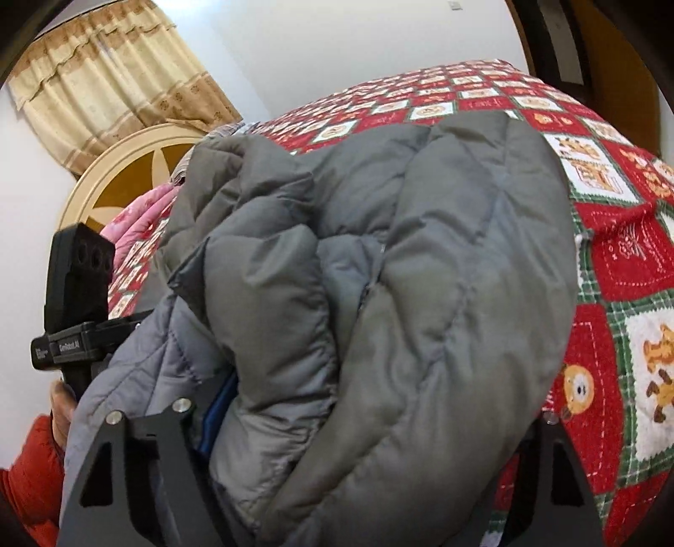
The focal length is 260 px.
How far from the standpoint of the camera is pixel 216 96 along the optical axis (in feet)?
4.82

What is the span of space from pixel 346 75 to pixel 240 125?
3.148 ft

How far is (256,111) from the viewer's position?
6.266 feet

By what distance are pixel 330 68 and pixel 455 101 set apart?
5.759ft

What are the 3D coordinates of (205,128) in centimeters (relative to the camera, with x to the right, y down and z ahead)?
(-91.8, -117.1, 147.4)

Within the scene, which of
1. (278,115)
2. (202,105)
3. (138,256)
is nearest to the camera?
(138,256)

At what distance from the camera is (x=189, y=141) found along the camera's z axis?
139.0 cm

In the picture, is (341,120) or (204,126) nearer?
(341,120)

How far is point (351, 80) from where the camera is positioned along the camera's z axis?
158.5 cm

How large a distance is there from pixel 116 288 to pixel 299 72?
2.15m

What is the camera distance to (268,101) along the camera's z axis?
1930 millimetres

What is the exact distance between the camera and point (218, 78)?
4.877 ft

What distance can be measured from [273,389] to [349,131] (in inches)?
23.62

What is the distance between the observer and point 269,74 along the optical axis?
167.4cm

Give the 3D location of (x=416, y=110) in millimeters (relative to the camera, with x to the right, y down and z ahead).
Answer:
(196, -404, 465)

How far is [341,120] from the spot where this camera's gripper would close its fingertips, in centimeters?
72.9

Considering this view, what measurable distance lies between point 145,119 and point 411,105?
1.73 m

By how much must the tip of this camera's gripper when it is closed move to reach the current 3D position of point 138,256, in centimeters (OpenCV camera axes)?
(-57.9, -13.1, 49.0)

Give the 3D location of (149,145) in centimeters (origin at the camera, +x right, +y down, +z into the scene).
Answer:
(-116.6, -92.0, 117.6)

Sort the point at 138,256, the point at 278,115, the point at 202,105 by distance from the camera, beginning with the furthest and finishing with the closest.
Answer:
the point at 278,115
the point at 202,105
the point at 138,256

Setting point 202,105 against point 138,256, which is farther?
point 202,105

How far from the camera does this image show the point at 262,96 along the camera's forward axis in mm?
1892

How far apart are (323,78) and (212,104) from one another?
0.93m

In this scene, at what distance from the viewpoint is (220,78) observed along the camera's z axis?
1503 millimetres
